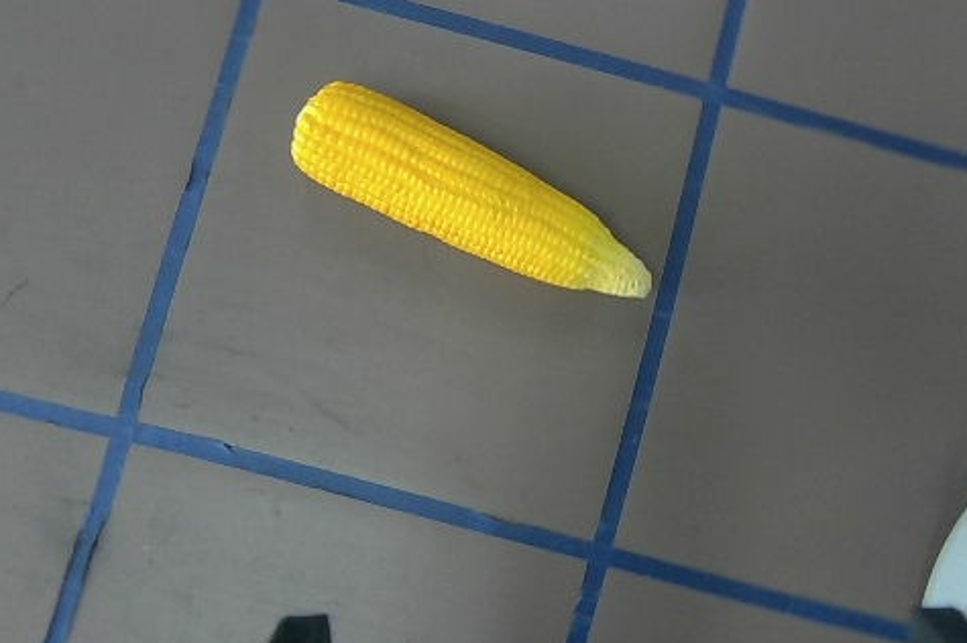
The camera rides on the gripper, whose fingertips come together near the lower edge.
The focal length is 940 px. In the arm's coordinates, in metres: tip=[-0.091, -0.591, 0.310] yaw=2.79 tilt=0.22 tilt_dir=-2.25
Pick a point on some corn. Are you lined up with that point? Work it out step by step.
Corn: at (363, 145)
Spot straight below the gripper: (522, 474)
Offset right in the picture ≈ -0.074 m
Offset up in the picture ≈ 0.154 m
Picture right, in the arm's axes = (cos(yaw), sin(yaw)) = (cos(2.79), sin(2.79)) = (-0.939, 0.344)
Picture up, in the arm's axes = (-sin(yaw), cos(yaw)) = (-0.344, -0.939)
Move = offset right * picture right + offset up * picture up = -0.074 * (-0.939, 0.344) + 0.154 * (-0.344, -0.939) = (0.017, -0.170) m
Goal = tip + move = (-0.091, -0.591) + (0.017, -0.170) = (-0.074, -0.761) m
Length of the move = sqrt(0.017^2 + (-0.170)^2) = 0.171 m
Lined up (within 0.02 m)? 0.171 >= 0.02, so no
